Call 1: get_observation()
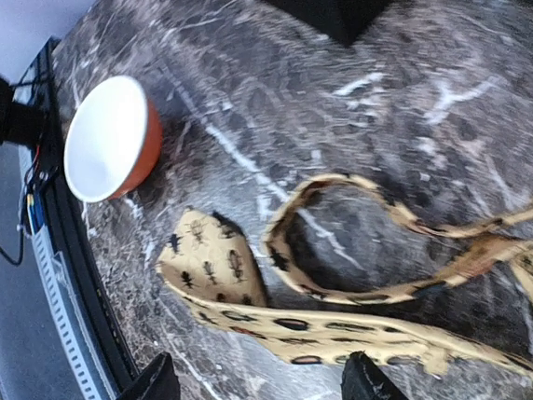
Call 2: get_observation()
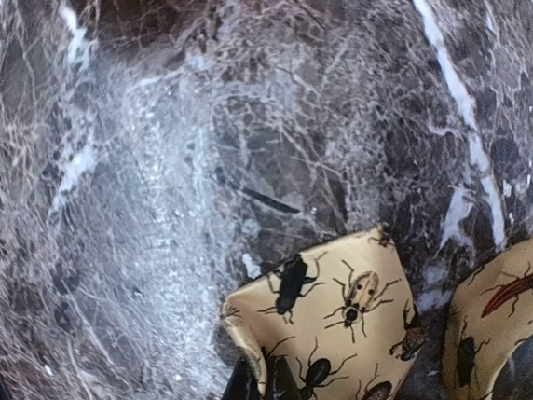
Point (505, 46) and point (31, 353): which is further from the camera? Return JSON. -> {"value": "point (31, 353)"}
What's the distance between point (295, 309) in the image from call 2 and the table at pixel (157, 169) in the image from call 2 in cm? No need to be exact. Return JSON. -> {"value_cm": 6}
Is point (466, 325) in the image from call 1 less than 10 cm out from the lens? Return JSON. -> {"value": false}
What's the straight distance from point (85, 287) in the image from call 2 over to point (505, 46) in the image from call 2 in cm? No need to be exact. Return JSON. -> {"value_cm": 17}
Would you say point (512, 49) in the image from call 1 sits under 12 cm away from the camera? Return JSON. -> {"value": false}
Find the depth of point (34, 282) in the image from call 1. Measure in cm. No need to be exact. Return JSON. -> {"value_cm": 36}
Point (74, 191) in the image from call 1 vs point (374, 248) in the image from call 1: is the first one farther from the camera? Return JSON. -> {"value": true}
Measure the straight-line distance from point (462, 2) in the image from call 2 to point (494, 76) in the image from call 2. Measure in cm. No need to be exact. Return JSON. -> {"value_cm": 3}
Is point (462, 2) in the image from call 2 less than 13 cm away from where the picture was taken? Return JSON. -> {"value": true}
